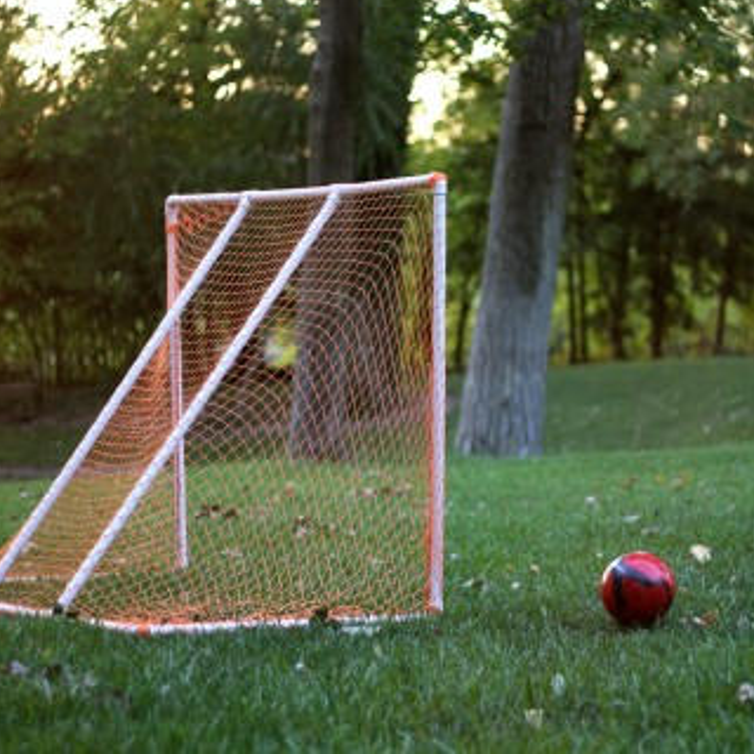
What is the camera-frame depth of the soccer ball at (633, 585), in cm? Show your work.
Edges: (598, 589), (676, 589)
Actual size across the line of sight ≈ 29.8 cm
Size in the image = 676 - 598 = 78 px
Focal length ≈ 1320 px
Distance = focal length × actual size / size in the image = 1320 × 29.8 / 78 = 504.3 cm
